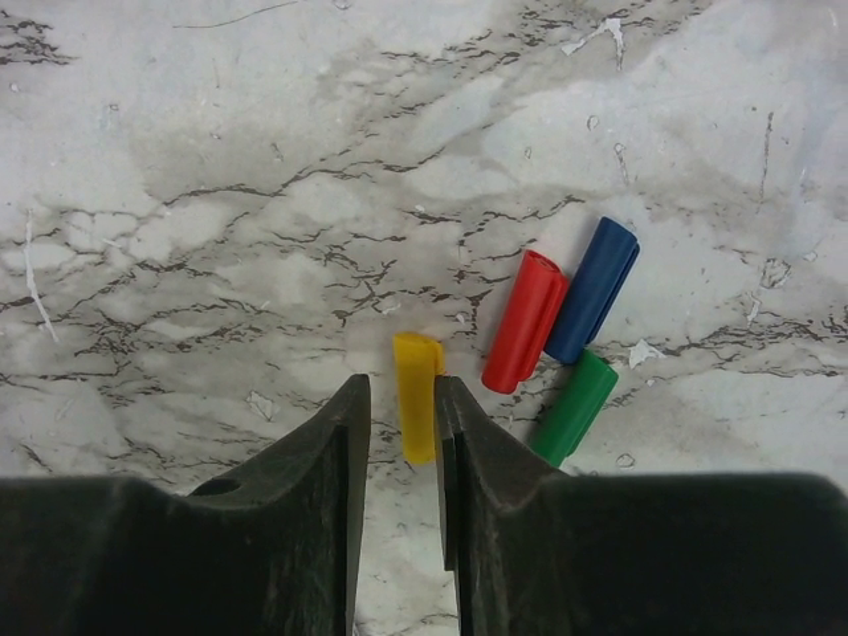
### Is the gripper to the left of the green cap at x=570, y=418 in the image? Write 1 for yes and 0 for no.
1

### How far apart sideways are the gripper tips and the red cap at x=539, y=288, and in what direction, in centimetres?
Right by 3.8 cm

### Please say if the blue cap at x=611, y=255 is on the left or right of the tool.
Right

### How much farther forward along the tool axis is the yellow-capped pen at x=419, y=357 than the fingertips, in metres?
0.012 m

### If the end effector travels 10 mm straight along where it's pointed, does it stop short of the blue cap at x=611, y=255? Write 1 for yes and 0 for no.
1

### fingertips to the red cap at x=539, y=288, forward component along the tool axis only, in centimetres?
1.7 cm

